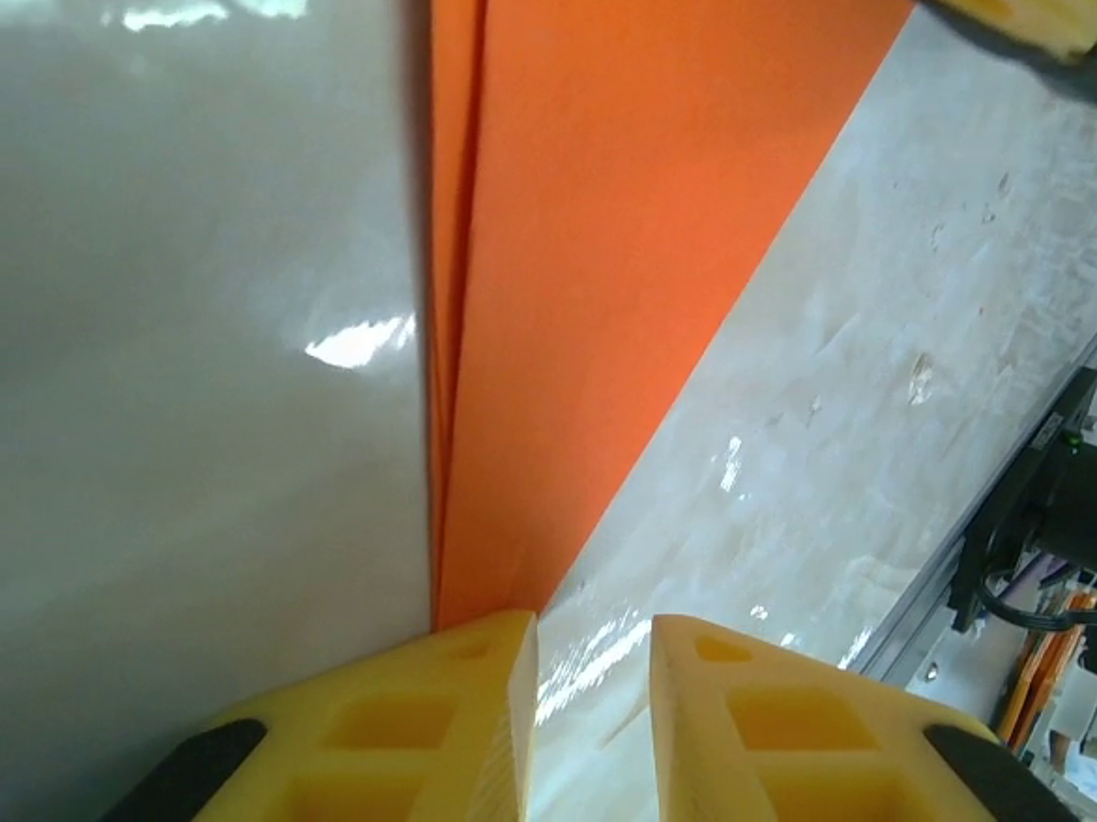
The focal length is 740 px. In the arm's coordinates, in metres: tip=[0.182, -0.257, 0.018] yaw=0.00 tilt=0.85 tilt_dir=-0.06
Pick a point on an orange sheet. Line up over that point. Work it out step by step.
Orange sheet: pixel (646, 87)
Going straight down, the gripper lands at: (545, 614)
Offset right in the image ~ 0.018 m
Offset up in the image ~ 0.065 m
Image right, in the arm's axes = (cos(yaw), sin(yaw)) = (cos(0.00), sin(0.00)) = (1.000, 0.000)
Image up, in the arm's axes = (-sin(yaw), cos(yaw)) = (0.000, 1.000)
Move = offset right * image right + offset up * image up = 0.018 * (1.000, 0.000) + 0.065 * (0.000, 1.000) = (0.018, 0.065) m
Goal = tip + move = (0.182, -0.257) + (0.018, 0.065) = (0.200, -0.192) m
Length of the move = sqrt(0.018**2 + 0.065**2) = 0.067 m
Already lined up (within 0.02 m)? 0.067 >= 0.02, so no
